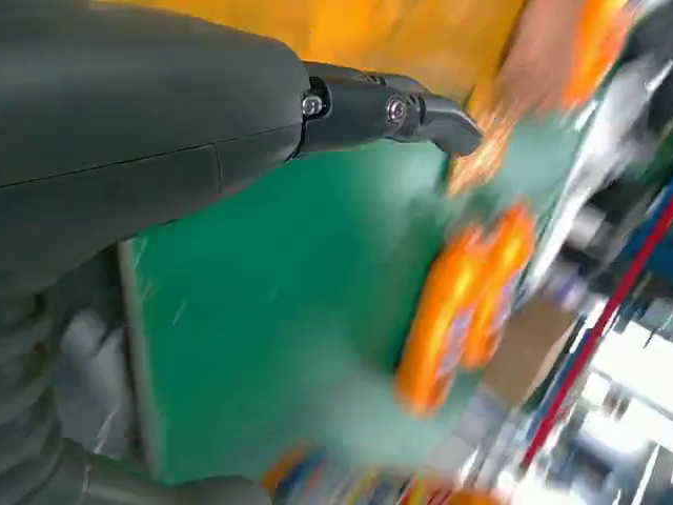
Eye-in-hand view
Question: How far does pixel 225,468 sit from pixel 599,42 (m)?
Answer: 0.592 m

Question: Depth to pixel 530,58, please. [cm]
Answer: 45.7 cm

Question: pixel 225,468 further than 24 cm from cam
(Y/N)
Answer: Y

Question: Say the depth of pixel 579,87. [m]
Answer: 0.493 m

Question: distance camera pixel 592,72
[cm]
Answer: 48.4 cm

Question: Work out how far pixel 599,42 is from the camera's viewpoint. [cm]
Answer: 46.2 cm

